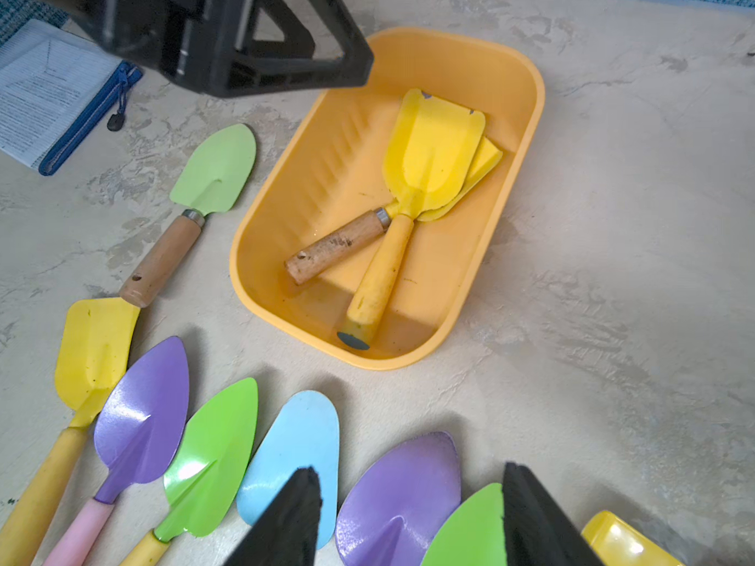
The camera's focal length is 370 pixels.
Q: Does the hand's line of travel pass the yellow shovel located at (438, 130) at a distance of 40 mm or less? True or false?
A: false
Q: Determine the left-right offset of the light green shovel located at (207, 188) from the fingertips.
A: left: 20.3 cm
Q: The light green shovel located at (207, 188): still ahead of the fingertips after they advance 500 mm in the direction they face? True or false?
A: false
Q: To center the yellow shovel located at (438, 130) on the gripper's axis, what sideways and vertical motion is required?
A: right: 2.3 cm, up: 5.3 cm
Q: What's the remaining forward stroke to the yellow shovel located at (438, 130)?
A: 27.0 cm
